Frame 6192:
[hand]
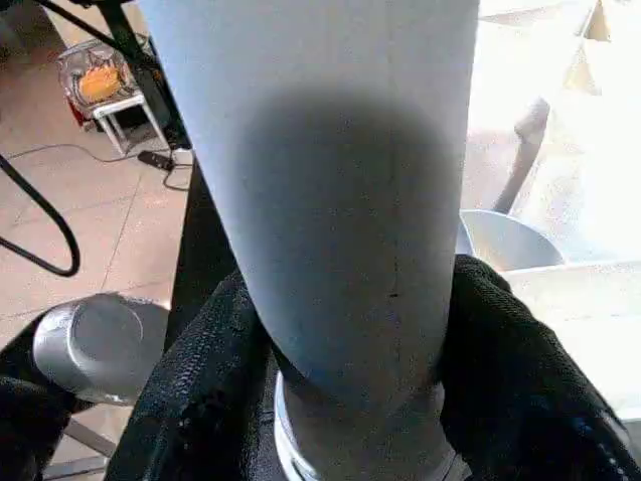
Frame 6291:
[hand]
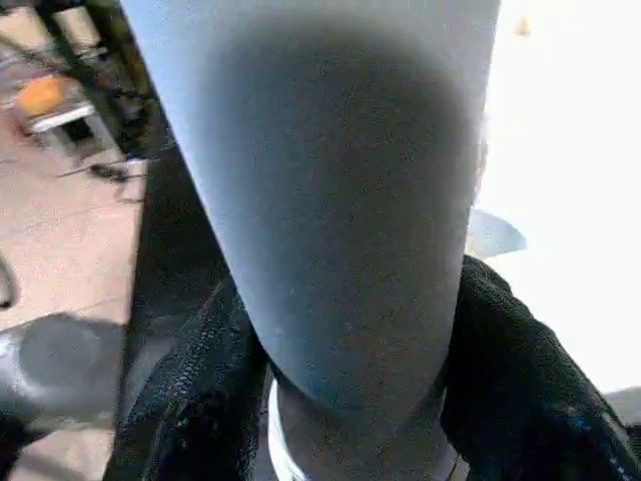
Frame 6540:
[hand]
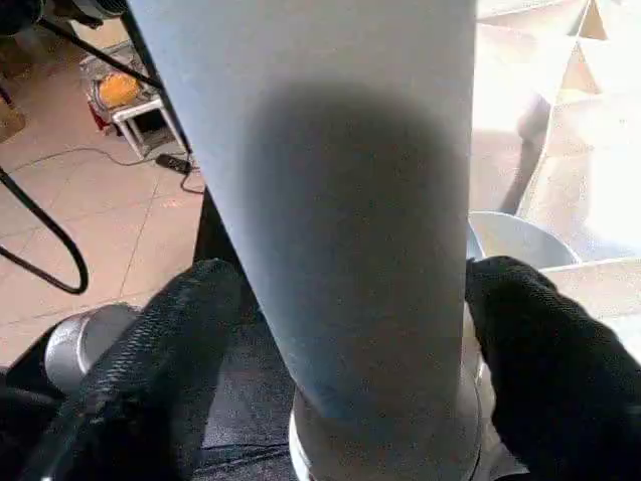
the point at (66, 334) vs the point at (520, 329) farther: the point at (66, 334)
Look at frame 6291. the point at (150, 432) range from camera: 59 mm
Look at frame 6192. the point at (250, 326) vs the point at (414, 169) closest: the point at (414, 169)
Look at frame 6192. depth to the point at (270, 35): 45 mm
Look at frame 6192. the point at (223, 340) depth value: 74 mm
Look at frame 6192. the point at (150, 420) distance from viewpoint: 60 mm
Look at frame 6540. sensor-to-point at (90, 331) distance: 244 mm
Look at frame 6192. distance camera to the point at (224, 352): 72 mm
